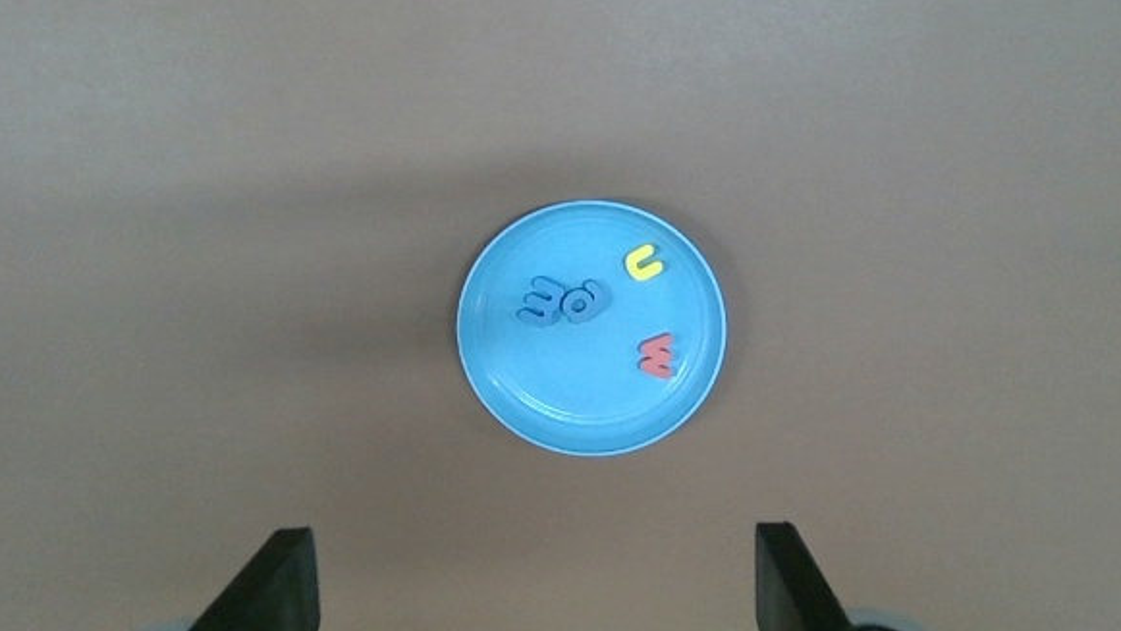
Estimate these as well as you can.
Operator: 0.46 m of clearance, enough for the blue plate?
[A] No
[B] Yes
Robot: B
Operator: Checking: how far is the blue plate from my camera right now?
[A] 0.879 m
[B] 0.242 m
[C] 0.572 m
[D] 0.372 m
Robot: C
